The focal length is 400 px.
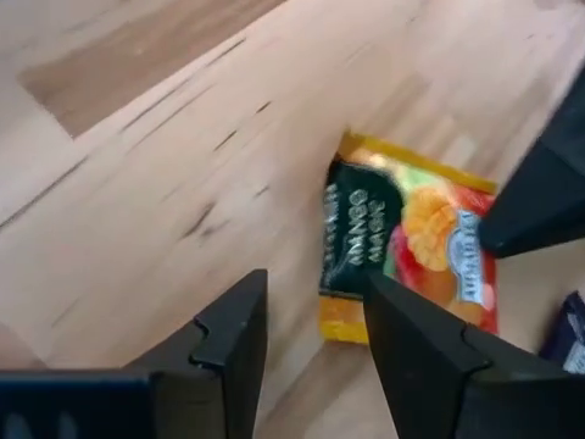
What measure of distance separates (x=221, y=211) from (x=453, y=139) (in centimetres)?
9.8

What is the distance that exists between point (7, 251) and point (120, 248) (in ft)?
0.080

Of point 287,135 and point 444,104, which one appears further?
point 444,104

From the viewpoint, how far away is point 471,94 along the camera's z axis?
16.5 centimetres

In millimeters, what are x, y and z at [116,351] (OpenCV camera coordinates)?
(-43, 32, 95)

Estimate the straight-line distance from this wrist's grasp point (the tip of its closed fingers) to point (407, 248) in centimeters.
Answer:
3.3

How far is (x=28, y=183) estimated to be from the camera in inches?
3.74

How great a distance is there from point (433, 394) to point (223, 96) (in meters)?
0.097

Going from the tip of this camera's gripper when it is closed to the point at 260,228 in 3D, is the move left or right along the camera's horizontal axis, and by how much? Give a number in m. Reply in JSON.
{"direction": "left", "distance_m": 0.018}

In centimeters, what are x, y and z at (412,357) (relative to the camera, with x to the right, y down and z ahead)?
(2.4, 2.7, 7.7)

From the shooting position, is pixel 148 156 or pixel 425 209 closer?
pixel 148 156

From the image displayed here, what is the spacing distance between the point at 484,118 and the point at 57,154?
15.7 cm

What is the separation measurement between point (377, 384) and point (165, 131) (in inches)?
3.90

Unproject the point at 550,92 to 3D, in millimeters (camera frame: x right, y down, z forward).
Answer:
(121, -60, 186)

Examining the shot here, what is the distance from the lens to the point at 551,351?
14.6 cm

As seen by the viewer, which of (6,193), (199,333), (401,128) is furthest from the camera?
(401,128)

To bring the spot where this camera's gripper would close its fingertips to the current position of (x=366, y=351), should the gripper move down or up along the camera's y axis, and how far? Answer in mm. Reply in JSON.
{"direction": "down", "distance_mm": 21}

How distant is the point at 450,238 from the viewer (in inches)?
5.13

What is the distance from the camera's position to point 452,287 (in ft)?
0.416

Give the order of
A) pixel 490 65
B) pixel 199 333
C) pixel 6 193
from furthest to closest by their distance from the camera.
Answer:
pixel 490 65 → pixel 6 193 → pixel 199 333

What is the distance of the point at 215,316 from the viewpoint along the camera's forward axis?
0.075 meters

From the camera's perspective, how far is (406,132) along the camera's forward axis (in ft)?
0.479

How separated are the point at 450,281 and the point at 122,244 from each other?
99 millimetres

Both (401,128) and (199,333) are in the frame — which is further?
(401,128)

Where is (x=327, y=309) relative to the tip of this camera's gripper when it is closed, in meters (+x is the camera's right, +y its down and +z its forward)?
(0.001, 0.006, 0.003)

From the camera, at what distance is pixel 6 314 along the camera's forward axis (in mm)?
88

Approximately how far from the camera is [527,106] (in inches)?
6.98
